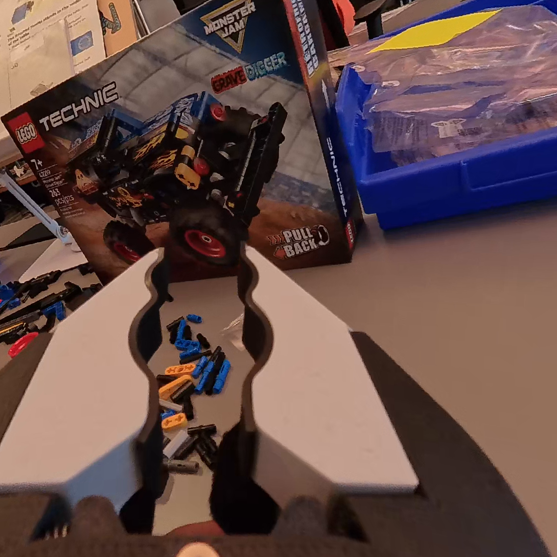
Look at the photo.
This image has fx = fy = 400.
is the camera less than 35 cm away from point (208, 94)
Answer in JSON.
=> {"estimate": true}
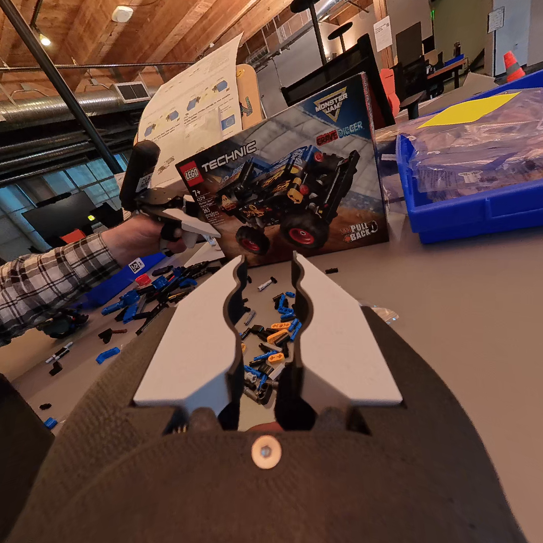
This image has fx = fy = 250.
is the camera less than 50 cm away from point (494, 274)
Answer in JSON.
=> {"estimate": true}
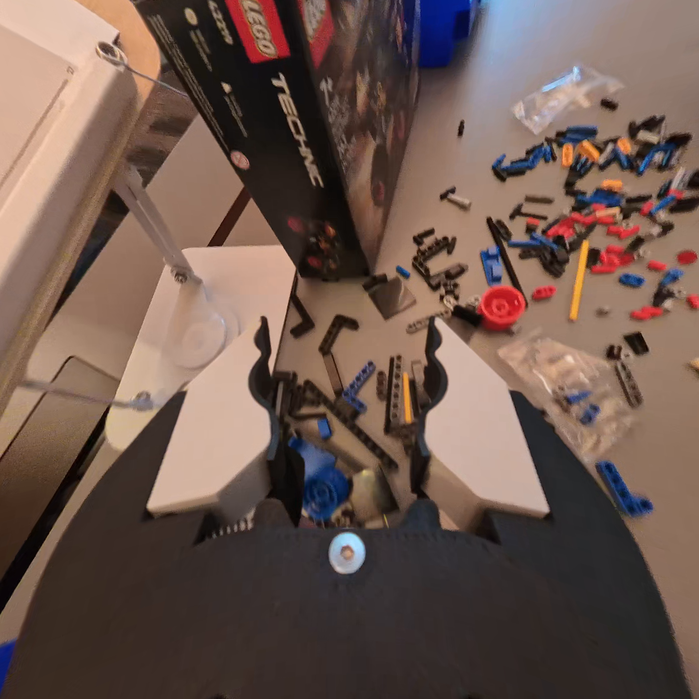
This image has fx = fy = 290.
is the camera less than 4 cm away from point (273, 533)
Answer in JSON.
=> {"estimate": false}
